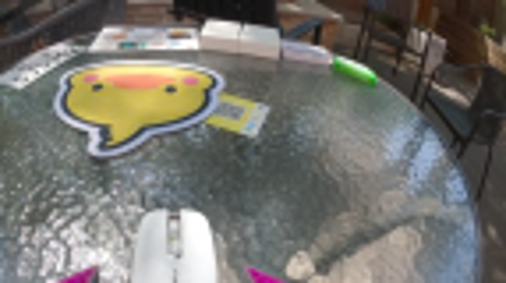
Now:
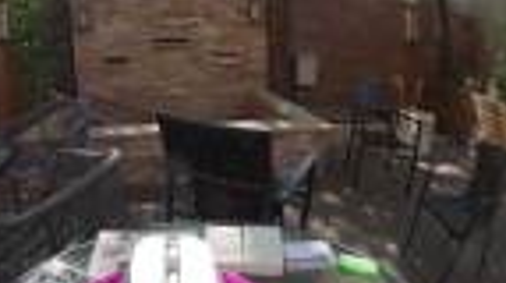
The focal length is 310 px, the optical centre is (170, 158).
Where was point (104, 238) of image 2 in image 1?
[107, 31]
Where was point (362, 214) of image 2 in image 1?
hidden
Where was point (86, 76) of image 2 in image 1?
out of view
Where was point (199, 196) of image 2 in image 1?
hidden
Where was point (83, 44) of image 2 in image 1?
out of view
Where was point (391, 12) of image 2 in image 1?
out of view
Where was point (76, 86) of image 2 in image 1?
out of view
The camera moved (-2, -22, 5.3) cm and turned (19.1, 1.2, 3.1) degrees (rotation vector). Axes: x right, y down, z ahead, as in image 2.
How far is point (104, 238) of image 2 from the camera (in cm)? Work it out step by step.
Same point in image 1: (107, 31)
Lens distortion: too large to triangulate
Estimated depth ≈ 63.3 cm
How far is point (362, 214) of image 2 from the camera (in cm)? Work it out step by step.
Same point in image 1: hidden, so can't triangulate
Estimated depth ≈ 191.6 cm
